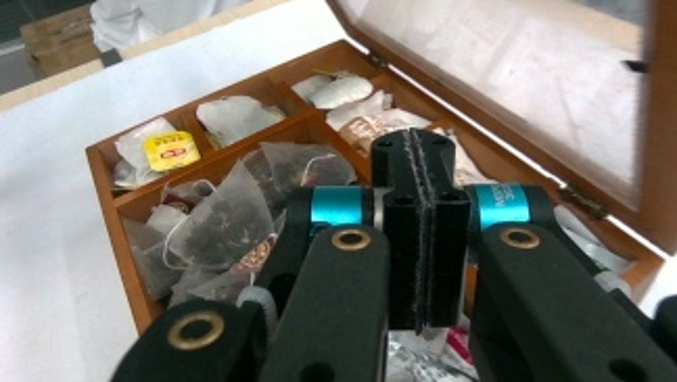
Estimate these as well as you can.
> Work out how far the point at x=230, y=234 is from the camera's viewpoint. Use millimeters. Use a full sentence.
The distance between the lens and the point at x=230, y=234 is 227 mm.
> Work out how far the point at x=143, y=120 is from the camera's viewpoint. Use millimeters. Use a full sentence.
The distance between the lens and the point at x=143, y=120 is 402 mm.
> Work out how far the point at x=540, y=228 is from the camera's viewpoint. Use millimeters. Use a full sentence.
The distance between the lens and the point at x=540, y=228 is 73 mm.
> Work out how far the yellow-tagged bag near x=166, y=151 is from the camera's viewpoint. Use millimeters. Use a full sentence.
The distance between the lens and the yellow-tagged bag near x=166, y=151 is 279 mm.
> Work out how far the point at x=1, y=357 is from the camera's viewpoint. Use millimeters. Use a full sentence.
The distance between the lens and the point at x=1, y=357 is 261 mm.
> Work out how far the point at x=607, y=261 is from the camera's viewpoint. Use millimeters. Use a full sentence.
The distance between the lens and the point at x=607, y=261 is 185 mm.
